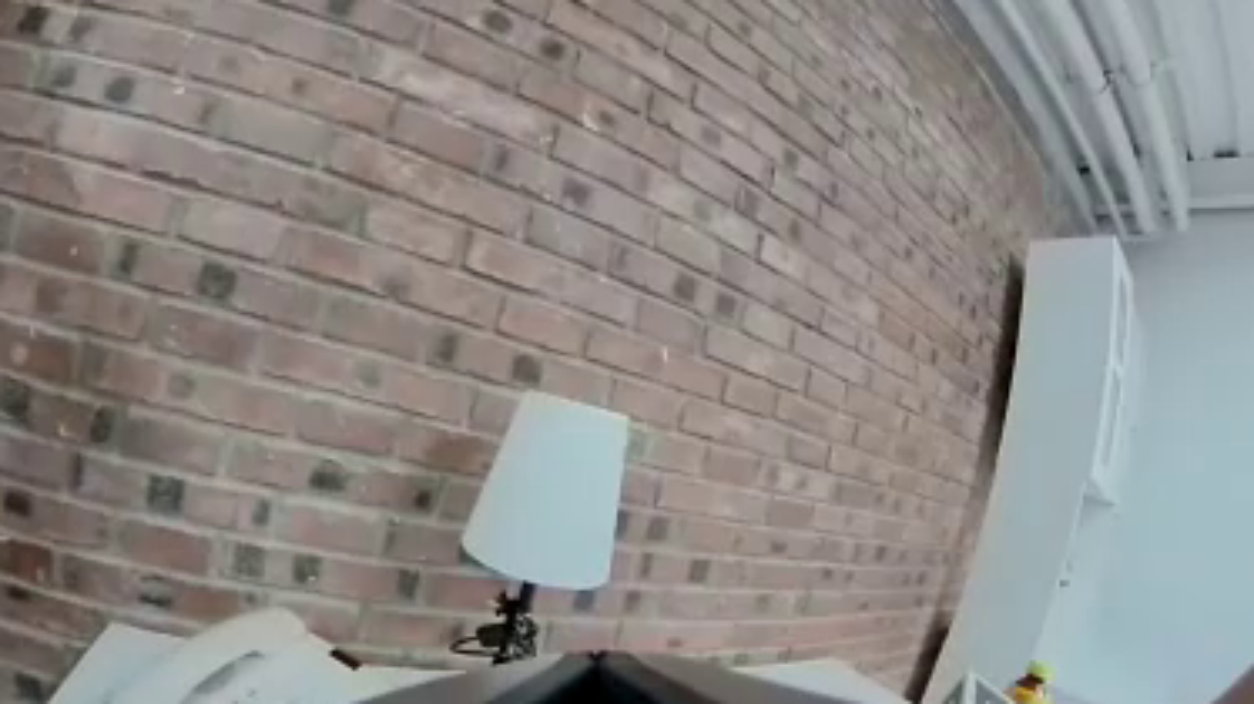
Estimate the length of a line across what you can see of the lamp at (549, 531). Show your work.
Physical size ≈ 14.2 cm
Edge pixels: (469, 521), (612, 540)
Size in the image = √((612 - 469)² + (540 - 521)²) = 144 px
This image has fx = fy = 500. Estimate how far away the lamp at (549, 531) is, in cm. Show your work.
Distance from the camera = focal length × physical size / size in the image = 500 × 14.2 / 144 = 49.3 cm
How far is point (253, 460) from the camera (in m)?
0.486
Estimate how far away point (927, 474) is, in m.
1.131
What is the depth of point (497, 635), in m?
0.545
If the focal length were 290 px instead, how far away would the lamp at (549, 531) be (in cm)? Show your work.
Distance from the camera = focal length × physical size / size in the image = 290 × 14.2 / 144 = 28.6 cm
